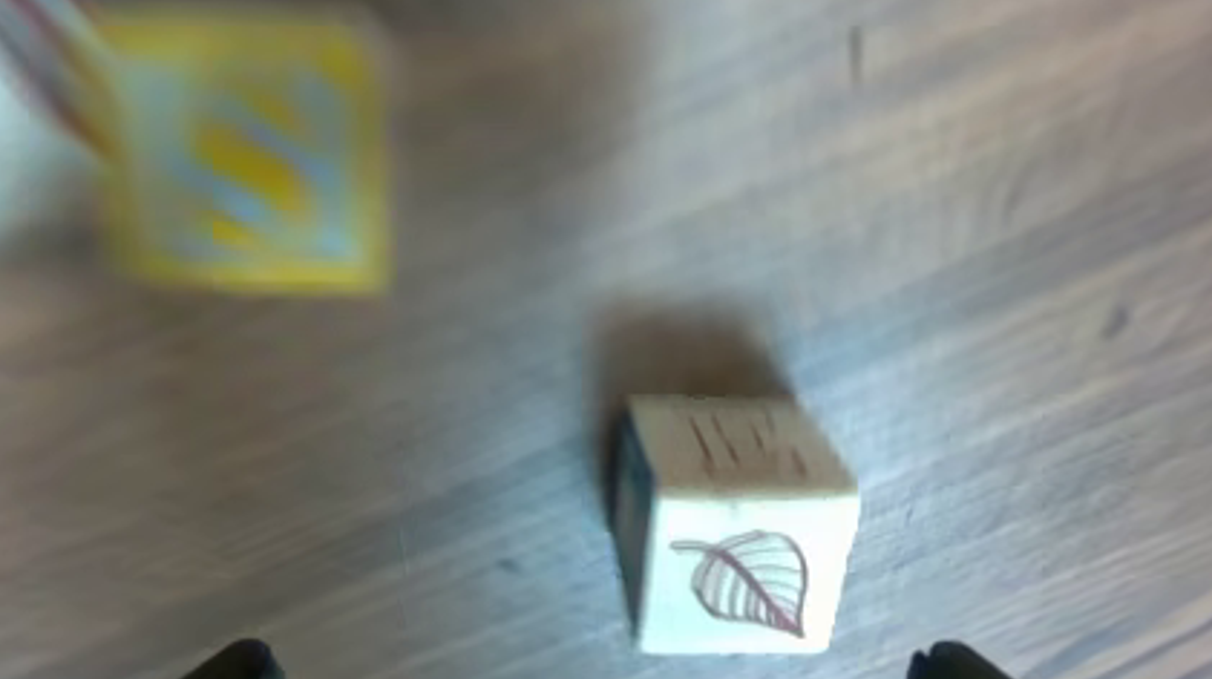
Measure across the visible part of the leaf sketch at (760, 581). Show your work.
Actual span ≈ 1.7 cm
Edge pixels: (692, 575), (804, 586)
Span in the image = √((804 - 692)² + (586 - 575)²) = 113 px
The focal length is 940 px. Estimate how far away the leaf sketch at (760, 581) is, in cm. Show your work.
Depth = focal length × actual span / span in the image = 940 × 1.7 / 113 = 14.1 cm
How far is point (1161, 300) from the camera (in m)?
0.158
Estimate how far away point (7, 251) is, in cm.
13.7
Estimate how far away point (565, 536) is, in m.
0.167
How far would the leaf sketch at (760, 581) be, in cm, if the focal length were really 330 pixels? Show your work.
Depth = focal length × actual span / span in the image = 330 × 1.7 / 113 = 5.0 cm
